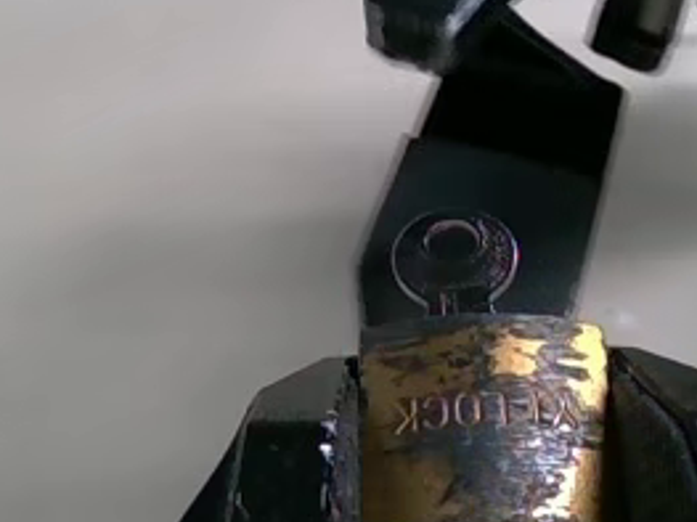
How far does pixel <372, 433> sit from the brass padlock at <483, 451>? Roughly is fine.
1 centimeter.

How far does pixel <618, 435> sit from the key at <451, 258>? Roughly is fine.
3 centimeters.

How far does pixel <449, 430> sit from pixel <473, 329>?
a. 2 centimeters b. 1 centimeter
b.

How far does pixel <279, 422> sit from pixel <502, 467>? Roughly is fine.
2 centimeters.

Which of pixel <279, 422> and the key at <451, 258> is the camera farther from?
a. pixel <279, 422> b. the key at <451, 258>
b.

